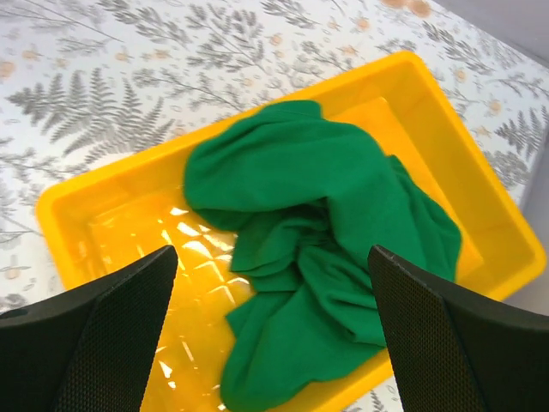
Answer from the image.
- the yellow tray located at (117, 212) left-right offset: 15 cm to the left.
- left or right the cloth located at (310, 192): Right.
- viewer distance to the yellow tray located at (117, 212): 31 cm.
- estimated depth of the cloth located at (310, 192): 23 cm.
